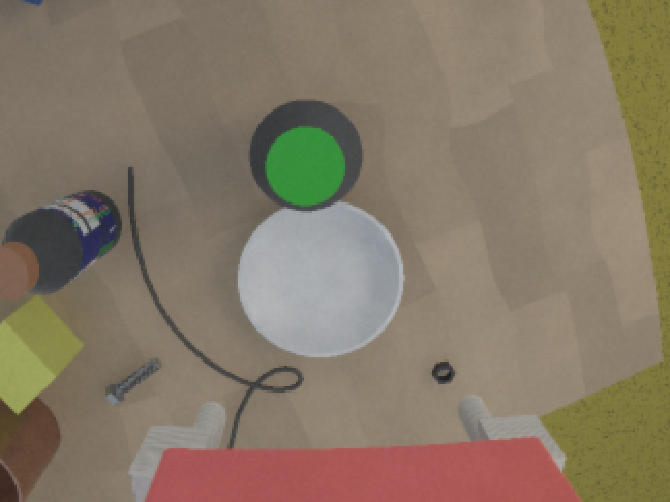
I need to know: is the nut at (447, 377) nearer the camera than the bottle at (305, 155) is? No.
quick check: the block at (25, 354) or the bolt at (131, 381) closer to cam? The block.
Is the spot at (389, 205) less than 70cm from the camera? Yes.
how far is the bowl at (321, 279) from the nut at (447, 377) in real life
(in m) Roughly 0.130m.
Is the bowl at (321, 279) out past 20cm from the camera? Yes.
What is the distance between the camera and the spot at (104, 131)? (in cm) Roughly 35.5cm.
